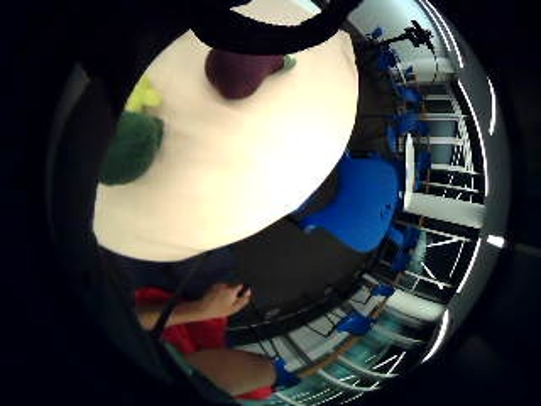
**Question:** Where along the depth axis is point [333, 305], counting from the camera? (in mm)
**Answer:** It's 1684 mm away.

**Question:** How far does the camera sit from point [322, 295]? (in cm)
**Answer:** Maybe 162 cm.

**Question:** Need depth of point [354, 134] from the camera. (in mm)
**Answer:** Looks like 1387 mm.

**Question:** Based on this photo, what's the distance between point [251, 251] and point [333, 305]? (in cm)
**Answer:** approx 199 cm

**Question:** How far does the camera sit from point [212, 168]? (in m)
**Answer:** Close to 0.19 m.

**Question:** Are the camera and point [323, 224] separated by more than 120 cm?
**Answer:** no

